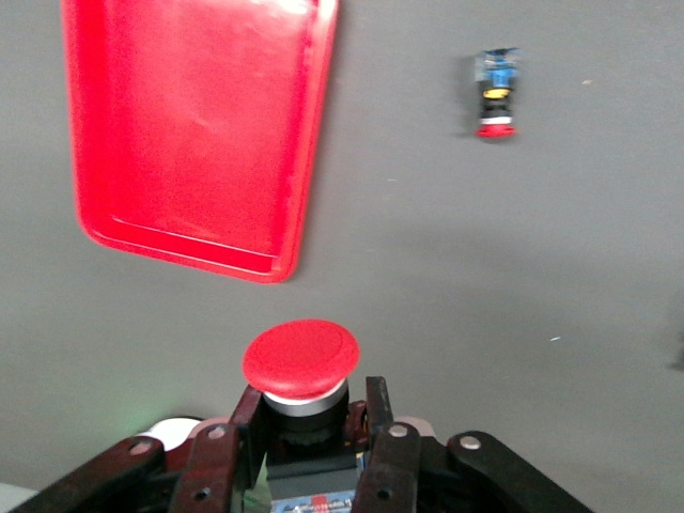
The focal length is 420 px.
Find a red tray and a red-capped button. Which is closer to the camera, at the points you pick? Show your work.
Red tray: at (196, 95), depth ≈ 44.3 cm
Red-capped button: at (297, 360), depth ≈ 13.6 cm
Comparison: 13.6 < 44.3
Closer: red-capped button
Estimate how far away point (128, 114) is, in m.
0.460
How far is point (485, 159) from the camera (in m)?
0.433
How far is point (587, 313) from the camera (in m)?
0.480
